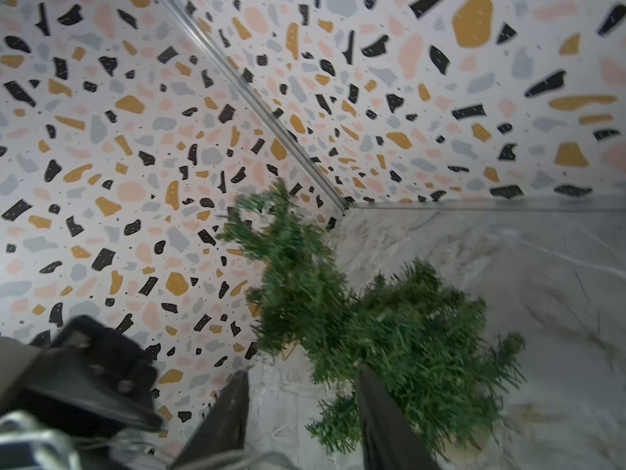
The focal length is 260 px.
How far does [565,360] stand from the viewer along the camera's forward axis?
0.360 m

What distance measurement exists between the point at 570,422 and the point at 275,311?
382 millimetres

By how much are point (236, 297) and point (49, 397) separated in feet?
2.362

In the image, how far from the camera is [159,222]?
0.718m

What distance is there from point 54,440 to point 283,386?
615 millimetres

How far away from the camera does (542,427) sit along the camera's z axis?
337mm

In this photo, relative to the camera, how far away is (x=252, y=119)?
81.5 centimetres

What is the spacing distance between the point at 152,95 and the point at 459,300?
81.4 centimetres

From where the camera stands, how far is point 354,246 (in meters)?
0.796

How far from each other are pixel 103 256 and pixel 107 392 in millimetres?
674

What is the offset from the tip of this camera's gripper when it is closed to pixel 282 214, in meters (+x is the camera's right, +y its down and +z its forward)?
(-0.022, -0.065, 0.115)

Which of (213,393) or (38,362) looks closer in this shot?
(38,362)

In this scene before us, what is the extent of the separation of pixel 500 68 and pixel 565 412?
0.439 metres

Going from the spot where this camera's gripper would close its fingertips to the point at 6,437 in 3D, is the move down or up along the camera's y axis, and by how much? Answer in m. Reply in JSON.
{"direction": "down", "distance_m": 0.032}

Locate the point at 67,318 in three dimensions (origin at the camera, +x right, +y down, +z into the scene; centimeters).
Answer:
(-60.9, 19.3, 63.1)

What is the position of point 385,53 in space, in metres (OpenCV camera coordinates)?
(0.131, -0.308, 0.483)

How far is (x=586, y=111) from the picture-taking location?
1.266 feet

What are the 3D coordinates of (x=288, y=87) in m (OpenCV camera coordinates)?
(-0.067, -0.364, 0.693)

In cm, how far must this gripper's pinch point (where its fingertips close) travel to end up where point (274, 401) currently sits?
65.0

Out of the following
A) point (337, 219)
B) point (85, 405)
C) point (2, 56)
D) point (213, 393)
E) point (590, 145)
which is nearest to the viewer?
point (85, 405)

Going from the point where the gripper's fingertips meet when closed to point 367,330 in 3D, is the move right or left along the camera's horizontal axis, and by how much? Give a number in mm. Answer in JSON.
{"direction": "right", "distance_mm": 46}

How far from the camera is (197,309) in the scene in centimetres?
78.5

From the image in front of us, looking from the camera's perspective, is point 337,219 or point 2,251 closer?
point 2,251

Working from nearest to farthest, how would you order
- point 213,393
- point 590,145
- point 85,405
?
point 85,405, point 590,145, point 213,393

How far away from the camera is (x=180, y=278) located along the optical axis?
2.480 feet

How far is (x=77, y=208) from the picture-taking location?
626 mm

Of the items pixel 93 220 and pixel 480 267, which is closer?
pixel 480 267
